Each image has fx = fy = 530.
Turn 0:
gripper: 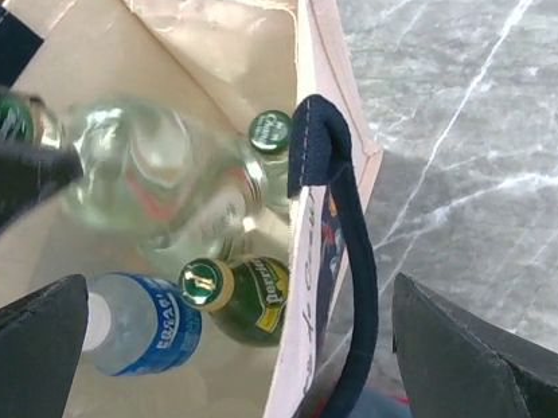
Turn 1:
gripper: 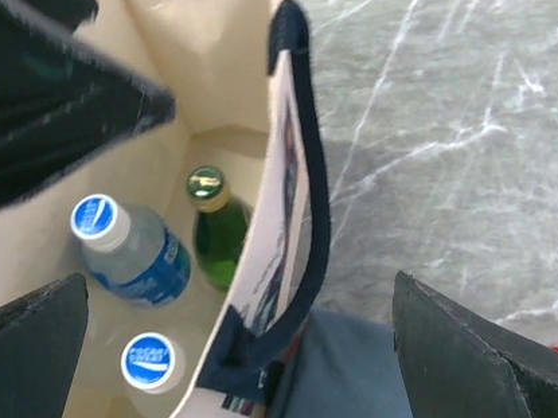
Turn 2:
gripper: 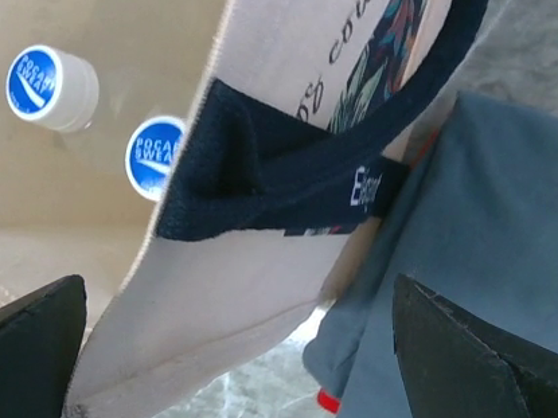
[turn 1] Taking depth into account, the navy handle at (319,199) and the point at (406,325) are 246 millimetres apart.
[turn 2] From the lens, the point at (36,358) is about 114 millimetres away.
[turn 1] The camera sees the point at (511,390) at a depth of 78 millimetres.
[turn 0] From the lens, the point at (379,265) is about 440 millimetres away.
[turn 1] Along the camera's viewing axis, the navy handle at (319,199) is 378 millimetres out.
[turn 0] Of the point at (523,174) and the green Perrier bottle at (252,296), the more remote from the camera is the point at (523,174).
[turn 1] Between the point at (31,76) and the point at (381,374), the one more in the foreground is the point at (31,76).
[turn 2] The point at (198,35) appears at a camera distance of 333 millimetres.
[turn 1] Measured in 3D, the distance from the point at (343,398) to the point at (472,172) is 261 millimetres.
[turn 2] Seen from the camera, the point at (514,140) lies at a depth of 289 millimetres.
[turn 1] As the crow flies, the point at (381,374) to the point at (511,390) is 348 millimetres.
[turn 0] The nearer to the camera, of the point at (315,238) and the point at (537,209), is the point at (315,238).
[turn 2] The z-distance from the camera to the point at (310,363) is 343 millimetres.
